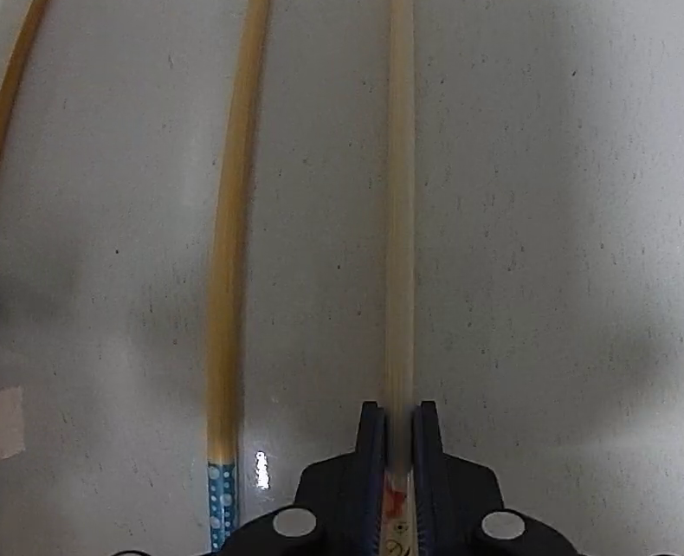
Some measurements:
Tell me which of pixel 537,309 and pixel 253,525 is more distant from the lens. Pixel 537,309
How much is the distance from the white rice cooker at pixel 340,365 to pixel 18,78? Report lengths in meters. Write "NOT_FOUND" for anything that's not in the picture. NOT_FOUND
What distance separates the pale chopstick from the camera? Report lengths in meters. Write "NOT_FOUND" for anything that's not in the picture. 0.123 meters
